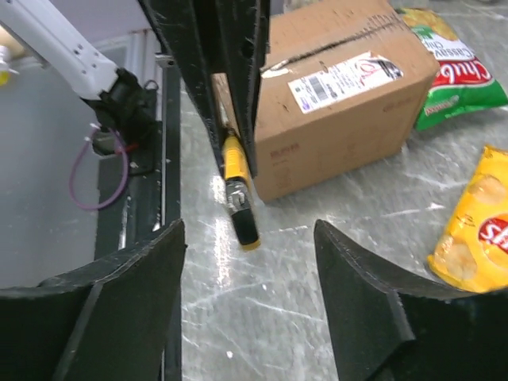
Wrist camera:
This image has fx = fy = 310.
Q: To keep the part of the green chip bag seen at [464, 87] in the shot while discarding one half, left or right, which half goes?
A: left
Q: If you push the yellow chips bag seen at [470, 257] toward the centre of the photo, on which side of it are you, right or left?
A: right
Q: Suppose a robot must pull the yellow chips bag seen at [470, 257], not push it, so it lines up with the image centre. Which side of the yellow chips bag seen at [470, 257] should the gripper hold, right or left?
A: left
